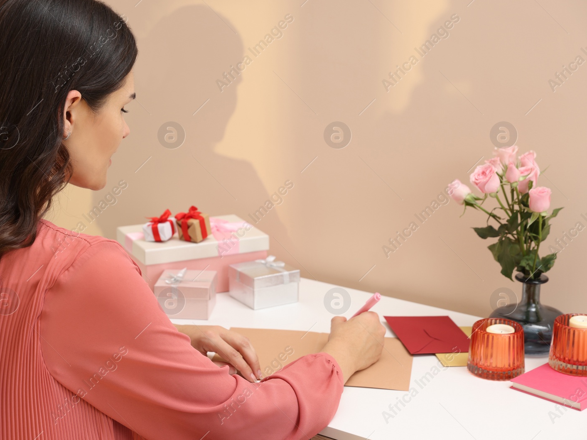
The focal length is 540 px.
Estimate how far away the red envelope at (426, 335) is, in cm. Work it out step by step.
Endpoints: (384, 317), (467, 351)
Real span ≈ 19.3 cm
Apparent span = √((467 − 384)² + (351 − 317)²) = 90 px
Distance = focal length × real span ÷ apparent span = 540 × 19.3 ÷ 90 = 115.8 cm
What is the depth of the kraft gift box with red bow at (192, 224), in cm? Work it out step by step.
Endpoints: (193, 205), (193, 242)
Real span ≈ 9.7 cm
Apparent span = 242 − 205 = 37 px
Distance = focal length × real span ÷ apparent span = 540 × 9.7 ÷ 37 = 141.6 cm
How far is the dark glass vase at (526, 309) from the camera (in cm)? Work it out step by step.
Endpoints: (518, 272), (546, 353)
Real span ≈ 17.1 cm
Apparent span = √((546 − 518)² + (353 − 272)²) = 86 px
Distance = focal length × real span ÷ apparent span = 540 × 17.1 ÷ 86 = 107.4 cm
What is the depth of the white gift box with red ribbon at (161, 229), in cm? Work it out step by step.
Endpoints: (143, 231), (172, 231)
Real span ≈ 7.6 cm
Apparent span = 172 − 143 = 29 px
Distance = focal length × real span ÷ apparent span = 540 × 7.6 ÷ 29 = 141.5 cm
